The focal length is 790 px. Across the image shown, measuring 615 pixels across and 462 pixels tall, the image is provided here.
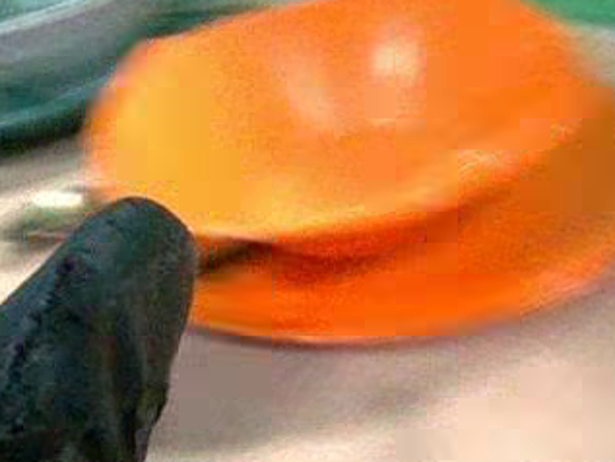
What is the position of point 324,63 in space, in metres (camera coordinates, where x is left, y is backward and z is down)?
(-0.008, -0.356, -0.077)

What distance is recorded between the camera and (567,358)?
8.78 inches

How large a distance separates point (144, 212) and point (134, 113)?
0.24 metres

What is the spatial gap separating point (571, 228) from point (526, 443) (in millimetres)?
85

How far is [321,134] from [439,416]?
16.4cm

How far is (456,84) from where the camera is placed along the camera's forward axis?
32.3cm

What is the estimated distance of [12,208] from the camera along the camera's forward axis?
0.40 metres

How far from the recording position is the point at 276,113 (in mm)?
354

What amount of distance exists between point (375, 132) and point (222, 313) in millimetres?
118

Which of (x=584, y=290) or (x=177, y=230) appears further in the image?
(x=584, y=290)

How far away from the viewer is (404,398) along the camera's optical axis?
8.98 inches

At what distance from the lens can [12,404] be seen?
0.07 metres

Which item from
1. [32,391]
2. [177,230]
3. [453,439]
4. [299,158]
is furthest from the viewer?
[299,158]

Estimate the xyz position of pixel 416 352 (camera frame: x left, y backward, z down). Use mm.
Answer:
(-33, -240, 37)

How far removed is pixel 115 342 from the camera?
7.8cm

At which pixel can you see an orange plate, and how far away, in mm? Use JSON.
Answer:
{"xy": [550, 239], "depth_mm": 259}

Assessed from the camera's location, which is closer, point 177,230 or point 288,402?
point 177,230

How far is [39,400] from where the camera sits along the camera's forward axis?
6.6cm
